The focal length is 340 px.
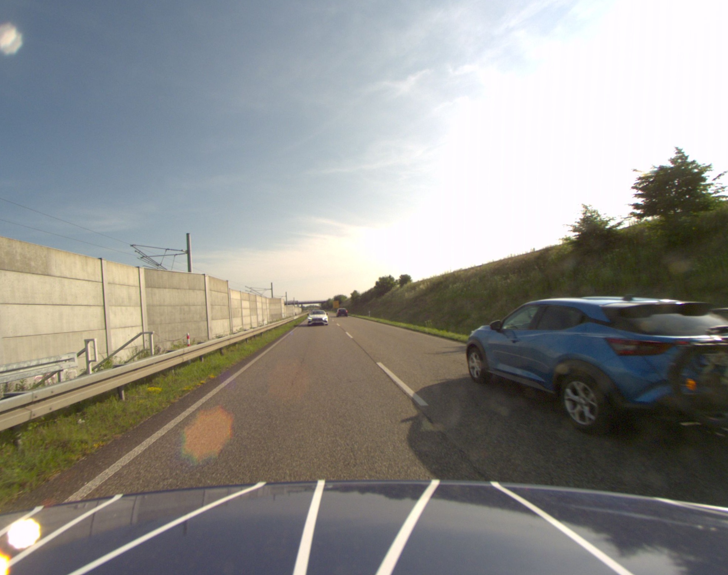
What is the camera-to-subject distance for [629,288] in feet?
44.7

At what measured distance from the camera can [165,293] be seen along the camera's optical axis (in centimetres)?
1773

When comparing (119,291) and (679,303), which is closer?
(679,303)

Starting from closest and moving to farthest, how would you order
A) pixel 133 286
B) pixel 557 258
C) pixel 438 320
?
pixel 133 286, pixel 557 258, pixel 438 320

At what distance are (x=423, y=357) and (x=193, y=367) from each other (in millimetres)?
7052

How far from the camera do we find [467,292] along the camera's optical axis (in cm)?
2857

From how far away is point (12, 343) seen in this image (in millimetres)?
8736

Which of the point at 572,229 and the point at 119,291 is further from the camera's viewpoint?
the point at 572,229

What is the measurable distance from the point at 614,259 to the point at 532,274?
6.07 metres

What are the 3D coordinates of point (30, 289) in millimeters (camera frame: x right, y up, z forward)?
(-10724, -39, 9572)

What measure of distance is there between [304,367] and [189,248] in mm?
18887

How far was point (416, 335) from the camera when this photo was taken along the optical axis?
1869cm

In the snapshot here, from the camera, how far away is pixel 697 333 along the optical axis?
3213mm

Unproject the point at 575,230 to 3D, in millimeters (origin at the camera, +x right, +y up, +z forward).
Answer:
(10344, 2751, 18650)

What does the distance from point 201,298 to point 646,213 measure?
22046mm

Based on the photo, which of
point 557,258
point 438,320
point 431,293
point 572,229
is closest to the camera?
point 572,229

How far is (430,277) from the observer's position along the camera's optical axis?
47450mm

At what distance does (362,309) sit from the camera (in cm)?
7829

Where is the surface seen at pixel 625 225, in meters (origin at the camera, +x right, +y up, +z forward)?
(11.74, 2.75, 17.41)

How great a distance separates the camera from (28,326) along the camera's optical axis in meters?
9.30

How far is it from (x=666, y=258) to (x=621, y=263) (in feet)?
5.50

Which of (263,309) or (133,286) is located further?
(263,309)

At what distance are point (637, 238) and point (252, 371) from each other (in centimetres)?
1727
